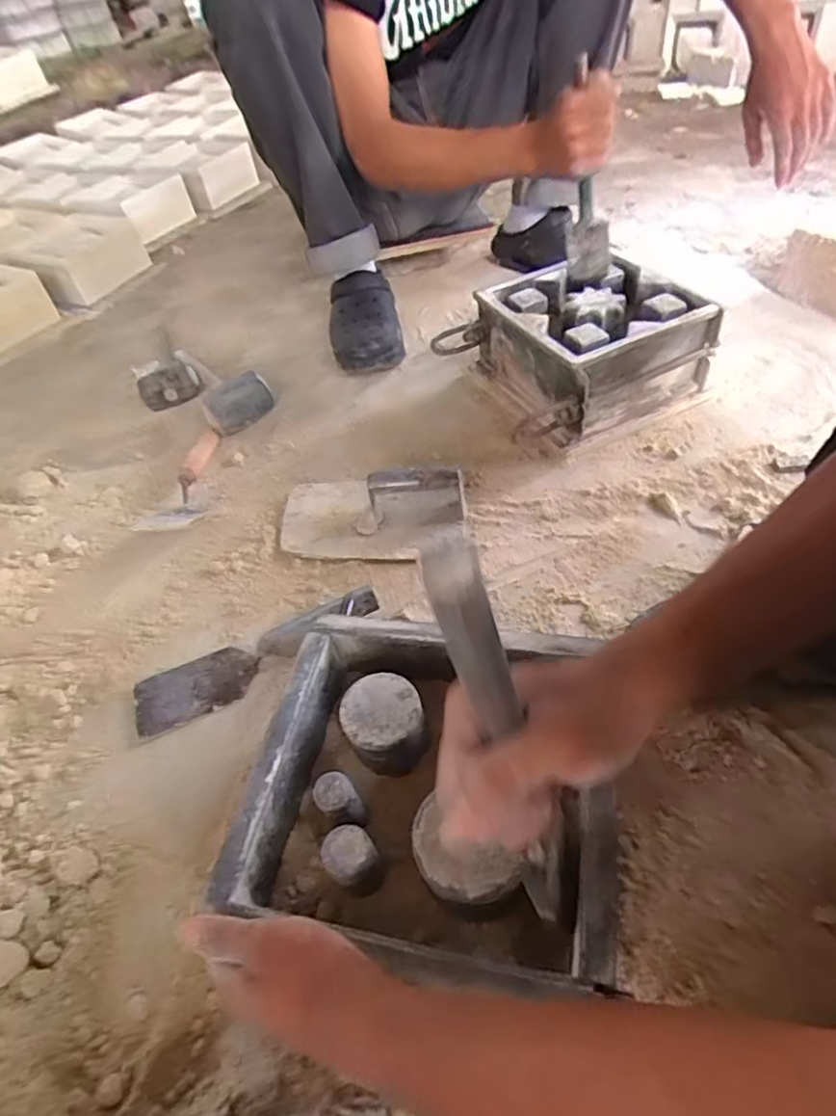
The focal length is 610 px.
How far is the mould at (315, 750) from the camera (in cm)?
43.2
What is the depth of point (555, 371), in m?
0.76
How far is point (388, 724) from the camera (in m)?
0.44
